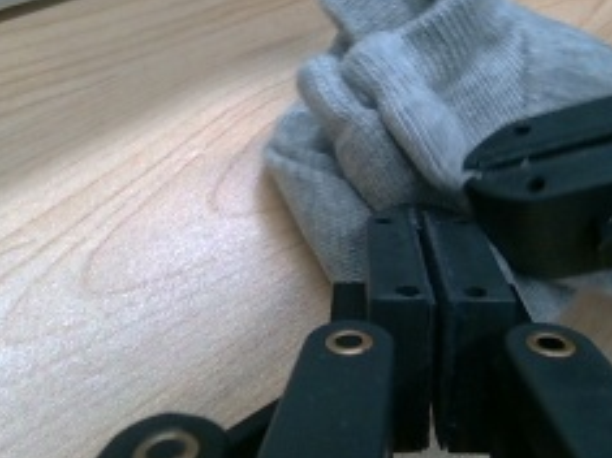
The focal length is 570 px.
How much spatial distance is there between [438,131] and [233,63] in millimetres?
78

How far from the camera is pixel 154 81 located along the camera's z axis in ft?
0.457

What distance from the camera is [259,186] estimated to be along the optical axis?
128mm

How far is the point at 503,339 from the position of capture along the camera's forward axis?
0.213 feet

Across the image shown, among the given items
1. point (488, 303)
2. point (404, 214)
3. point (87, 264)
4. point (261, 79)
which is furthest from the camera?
point (261, 79)

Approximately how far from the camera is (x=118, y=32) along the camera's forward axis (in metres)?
0.146

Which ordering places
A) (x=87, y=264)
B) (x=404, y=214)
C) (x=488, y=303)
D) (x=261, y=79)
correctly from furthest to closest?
(x=261, y=79) > (x=87, y=264) > (x=404, y=214) > (x=488, y=303)

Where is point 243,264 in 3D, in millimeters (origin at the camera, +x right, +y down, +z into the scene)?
(-12, 7, 117)

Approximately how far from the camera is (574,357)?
0.060 metres

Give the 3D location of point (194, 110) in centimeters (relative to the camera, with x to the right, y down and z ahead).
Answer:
(-2.6, -2.8, 13.7)

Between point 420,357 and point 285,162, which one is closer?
point 420,357

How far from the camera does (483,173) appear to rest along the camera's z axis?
8.3cm

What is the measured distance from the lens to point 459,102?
10.1 centimetres

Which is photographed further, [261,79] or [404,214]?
[261,79]

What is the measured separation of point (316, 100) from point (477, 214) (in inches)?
1.29

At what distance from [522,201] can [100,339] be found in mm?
76

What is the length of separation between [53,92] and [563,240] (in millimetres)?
113

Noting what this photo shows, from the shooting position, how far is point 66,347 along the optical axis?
103 millimetres

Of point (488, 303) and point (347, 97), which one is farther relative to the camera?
point (347, 97)

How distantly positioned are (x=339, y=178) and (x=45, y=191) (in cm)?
6.1

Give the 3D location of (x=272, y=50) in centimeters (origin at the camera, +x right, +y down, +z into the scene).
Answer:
(-0.9, -4.8, 15.3)

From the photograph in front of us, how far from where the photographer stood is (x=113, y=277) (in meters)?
0.111

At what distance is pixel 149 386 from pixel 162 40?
0.292 ft
